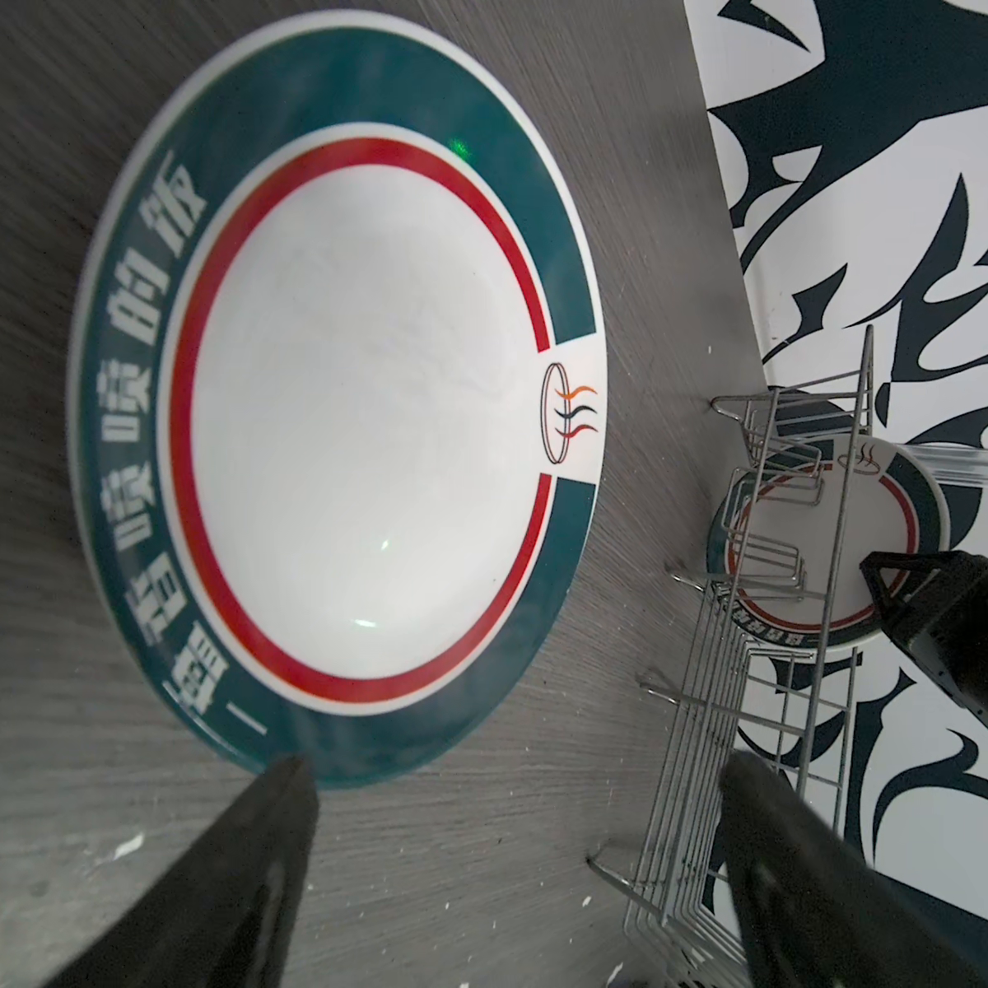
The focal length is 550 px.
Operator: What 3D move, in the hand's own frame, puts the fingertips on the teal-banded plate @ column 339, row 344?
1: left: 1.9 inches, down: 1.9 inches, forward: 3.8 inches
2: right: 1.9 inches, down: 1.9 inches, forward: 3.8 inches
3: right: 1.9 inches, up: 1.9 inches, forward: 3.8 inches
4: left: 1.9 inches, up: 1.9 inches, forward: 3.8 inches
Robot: 4: left: 1.9 inches, up: 1.9 inches, forward: 3.8 inches
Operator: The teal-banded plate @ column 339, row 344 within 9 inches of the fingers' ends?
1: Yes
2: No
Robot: 1: Yes
